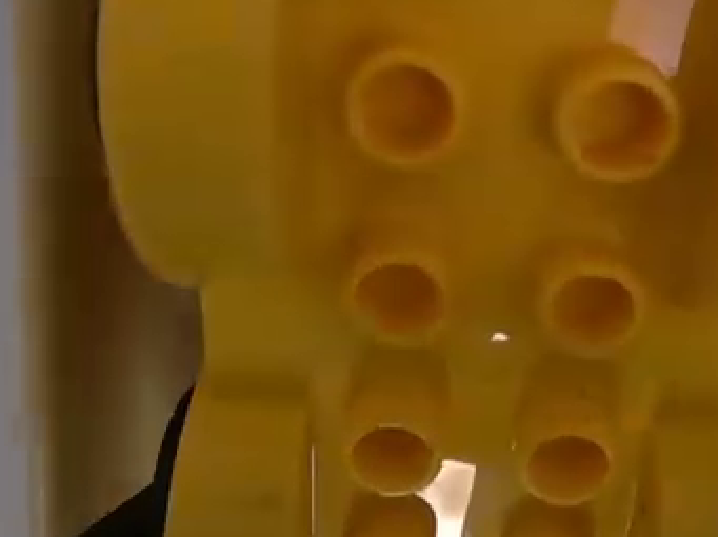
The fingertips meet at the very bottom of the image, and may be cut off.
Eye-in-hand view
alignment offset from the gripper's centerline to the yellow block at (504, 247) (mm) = right by 3 / up by 40
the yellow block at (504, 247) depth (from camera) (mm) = 69
